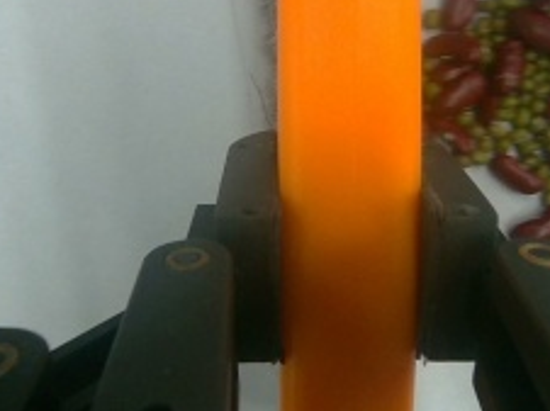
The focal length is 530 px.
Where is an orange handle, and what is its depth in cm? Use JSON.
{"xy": [349, 35], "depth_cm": 7.1}
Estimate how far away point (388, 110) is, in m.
0.072
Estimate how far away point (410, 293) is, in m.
0.076
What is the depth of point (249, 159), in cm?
9.1
